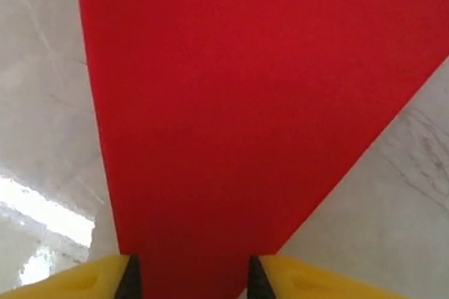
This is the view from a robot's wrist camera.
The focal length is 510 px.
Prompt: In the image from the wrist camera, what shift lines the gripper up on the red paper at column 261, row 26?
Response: Go 1.2cm to the right and 4.1cm up.

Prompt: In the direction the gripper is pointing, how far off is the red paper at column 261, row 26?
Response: 2.2cm ahead.

